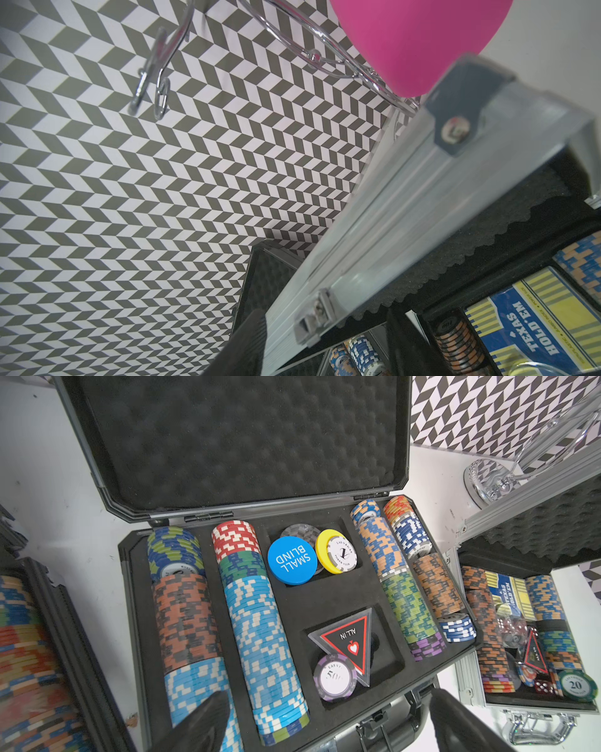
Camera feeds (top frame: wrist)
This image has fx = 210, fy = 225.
Query: i need the depth for the spot at pixel (539, 263)
Result: approx. 7.1 in
Query: i need the depth for the spot at pixel (193, 32)
Result: approx. 11.4 in
Query: i need the depth for the spot at pixel (176, 348)
Result: approx. 21.7 in
Query: i need the depth for the spot at pixel (235, 47)
Result: approx. 12.4 in
Query: i need the depth for the spot at pixel (316, 15)
Result: approx. 13.0 in
Query: i need the depth for the spot at pixel (480, 261)
Result: approx. 7.9 in
Query: How much distance separates the camera from the spot at pixel (124, 161)?
Result: approx. 12.9 in
